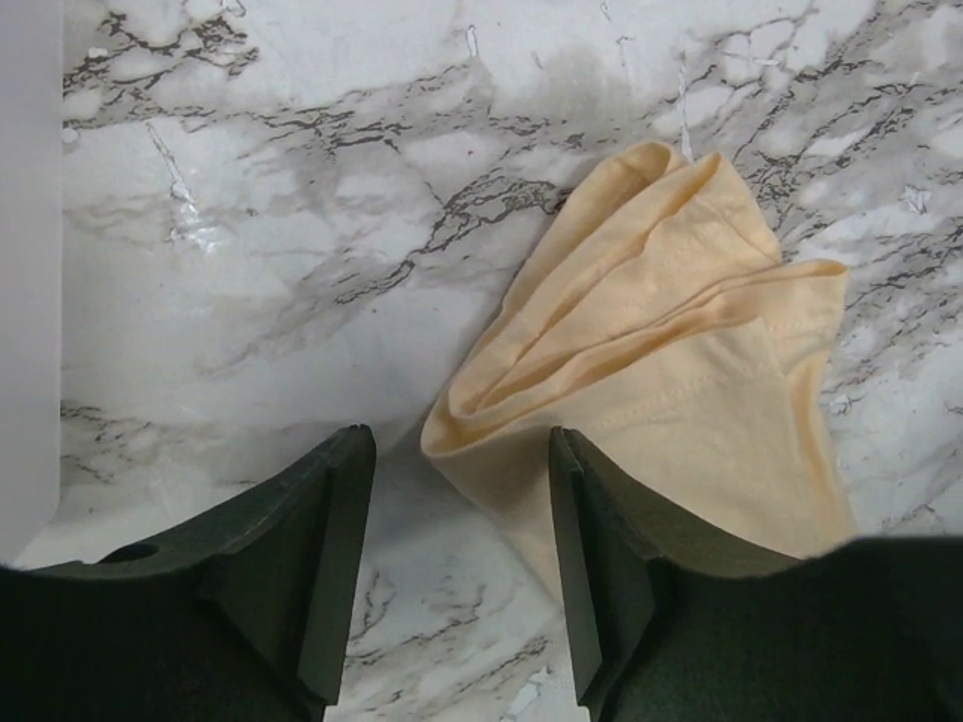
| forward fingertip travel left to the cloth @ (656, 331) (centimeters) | 2.8 |
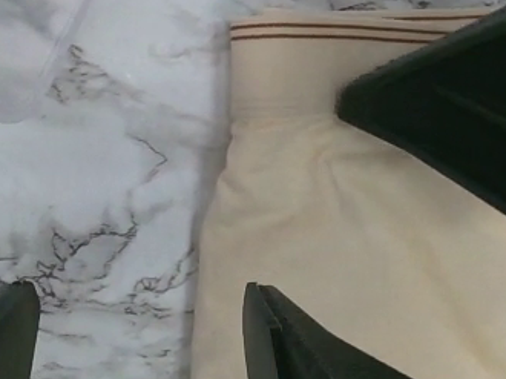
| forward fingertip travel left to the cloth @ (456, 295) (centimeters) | 5.7 |
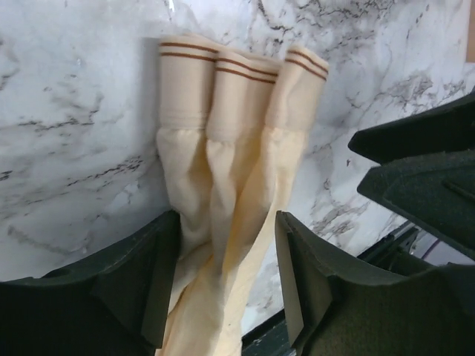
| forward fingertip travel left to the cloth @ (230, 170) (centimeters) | 0.6 |
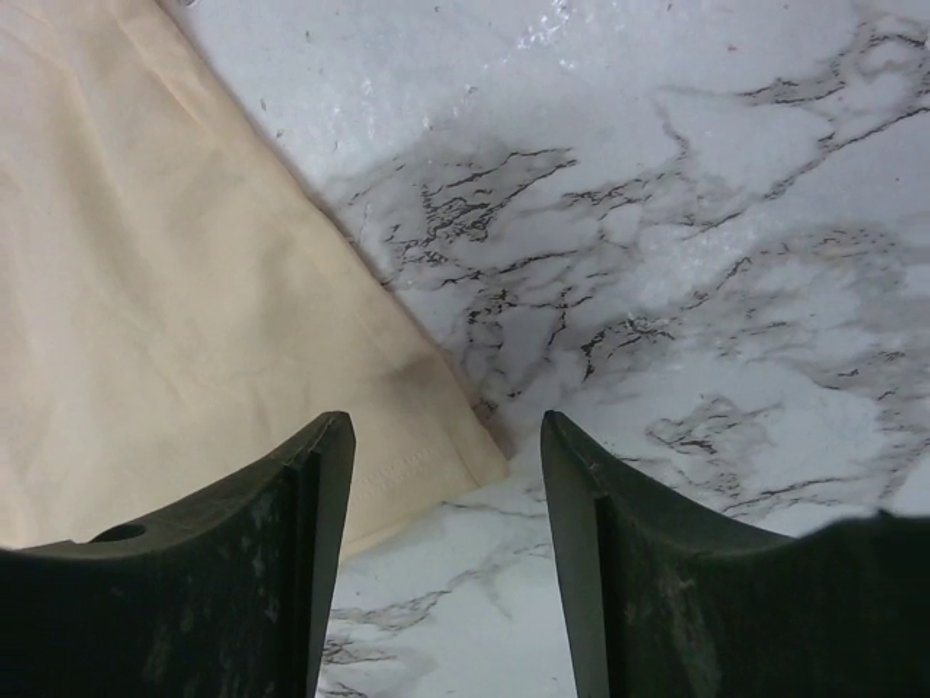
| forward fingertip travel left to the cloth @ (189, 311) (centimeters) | 3.9 |
